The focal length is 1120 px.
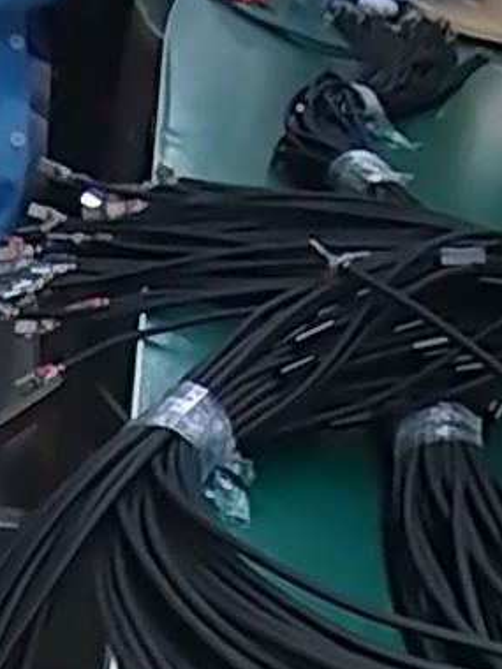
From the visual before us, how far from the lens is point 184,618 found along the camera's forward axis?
33.6 cm

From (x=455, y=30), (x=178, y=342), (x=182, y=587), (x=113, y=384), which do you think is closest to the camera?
(x=182, y=587)

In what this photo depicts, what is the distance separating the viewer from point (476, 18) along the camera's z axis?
1.556 meters

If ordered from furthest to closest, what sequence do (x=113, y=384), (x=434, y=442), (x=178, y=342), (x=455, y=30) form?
(x=455, y=30) > (x=113, y=384) > (x=178, y=342) > (x=434, y=442)

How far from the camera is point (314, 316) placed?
0.466 m

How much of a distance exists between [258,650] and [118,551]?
6.3 cm

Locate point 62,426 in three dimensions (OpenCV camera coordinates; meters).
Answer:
(-0.251, 0.124, 1.473)

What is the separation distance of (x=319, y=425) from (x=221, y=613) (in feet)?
0.487

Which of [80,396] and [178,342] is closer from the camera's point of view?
[178,342]

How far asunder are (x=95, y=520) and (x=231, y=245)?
0.875ft

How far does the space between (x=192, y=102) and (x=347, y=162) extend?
2.847 ft

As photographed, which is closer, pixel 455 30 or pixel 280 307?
pixel 280 307

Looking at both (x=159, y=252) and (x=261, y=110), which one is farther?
(x=261, y=110)

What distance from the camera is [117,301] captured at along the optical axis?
22.33 inches

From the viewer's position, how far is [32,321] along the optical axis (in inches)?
22.25

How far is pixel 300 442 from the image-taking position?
46.4 cm

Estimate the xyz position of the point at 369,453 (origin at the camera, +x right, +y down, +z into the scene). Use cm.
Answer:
(4.9, 5.0, 47.6)

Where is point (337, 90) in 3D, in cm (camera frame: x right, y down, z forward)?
(6.4, -18.5, 88.5)

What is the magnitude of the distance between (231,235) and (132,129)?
752mm

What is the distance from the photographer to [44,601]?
14.45 inches

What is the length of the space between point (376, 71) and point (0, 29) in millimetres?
593

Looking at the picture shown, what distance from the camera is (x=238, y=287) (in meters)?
0.581

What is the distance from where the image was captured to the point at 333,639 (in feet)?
1.071
